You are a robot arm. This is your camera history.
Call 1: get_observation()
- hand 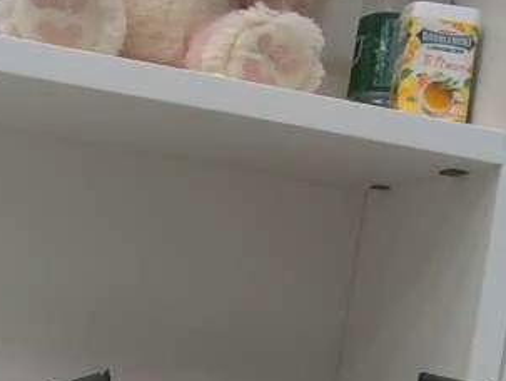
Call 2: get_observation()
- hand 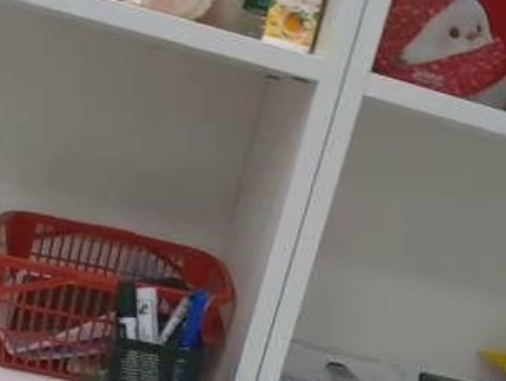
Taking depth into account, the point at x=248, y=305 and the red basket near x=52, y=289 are eighteen centimetres apart.
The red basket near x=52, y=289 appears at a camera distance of fifty-eight centimetres.
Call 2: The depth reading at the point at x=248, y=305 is fifty-eight centimetres.
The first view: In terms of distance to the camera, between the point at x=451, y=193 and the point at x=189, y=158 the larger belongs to the point at x=189, y=158.
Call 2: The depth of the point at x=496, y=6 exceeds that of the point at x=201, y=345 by sixteen centimetres.
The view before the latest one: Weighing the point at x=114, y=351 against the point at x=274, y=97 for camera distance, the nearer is the point at x=274, y=97.
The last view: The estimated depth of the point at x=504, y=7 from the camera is seventy centimetres.
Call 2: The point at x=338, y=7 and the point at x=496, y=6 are twenty-six centimetres apart.
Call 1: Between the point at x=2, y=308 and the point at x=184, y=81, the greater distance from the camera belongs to the point at x=2, y=308.
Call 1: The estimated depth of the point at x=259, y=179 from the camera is fifty-eight centimetres.
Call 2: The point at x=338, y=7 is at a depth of fifty-two centimetres.
